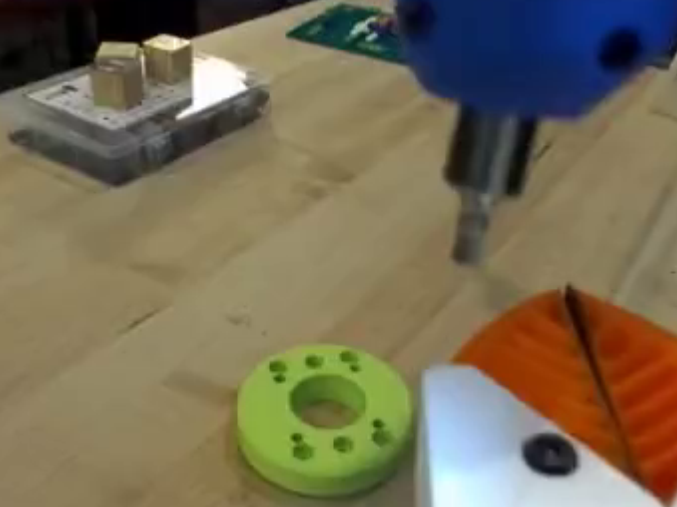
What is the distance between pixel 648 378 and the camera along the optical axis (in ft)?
0.436

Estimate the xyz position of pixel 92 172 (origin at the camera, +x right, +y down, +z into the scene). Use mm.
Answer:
(-195, -64, 601)

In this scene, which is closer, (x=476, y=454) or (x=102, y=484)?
(x=476, y=454)

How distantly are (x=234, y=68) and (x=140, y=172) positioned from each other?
0.168 metres

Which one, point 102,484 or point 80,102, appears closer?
point 102,484

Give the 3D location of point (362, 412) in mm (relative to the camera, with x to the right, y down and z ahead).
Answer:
(13, 85, 385)

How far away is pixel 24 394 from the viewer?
15.82 inches

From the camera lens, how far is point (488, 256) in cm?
54.3

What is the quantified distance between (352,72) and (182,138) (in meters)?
0.270

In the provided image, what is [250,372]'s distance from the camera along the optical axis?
42.3 cm

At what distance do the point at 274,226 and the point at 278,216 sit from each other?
14mm

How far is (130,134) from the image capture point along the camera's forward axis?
0.588m

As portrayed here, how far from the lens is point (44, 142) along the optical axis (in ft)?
2.067

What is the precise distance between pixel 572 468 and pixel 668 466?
0.016m

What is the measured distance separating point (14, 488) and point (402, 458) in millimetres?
185

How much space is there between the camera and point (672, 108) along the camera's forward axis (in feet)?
2.722

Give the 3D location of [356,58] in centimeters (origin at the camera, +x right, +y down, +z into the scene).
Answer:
(2.3, -23.2, 87.4)

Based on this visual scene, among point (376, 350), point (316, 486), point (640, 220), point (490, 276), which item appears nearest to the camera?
point (316, 486)

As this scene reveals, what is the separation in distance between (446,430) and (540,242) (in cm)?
46.5

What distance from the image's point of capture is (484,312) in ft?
1.591

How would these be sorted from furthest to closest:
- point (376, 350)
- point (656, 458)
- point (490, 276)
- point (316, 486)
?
point (490, 276) > point (376, 350) > point (316, 486) > point (656, 458)

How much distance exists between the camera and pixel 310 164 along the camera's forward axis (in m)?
0.644

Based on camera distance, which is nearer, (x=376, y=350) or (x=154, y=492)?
(x=154, y=492)
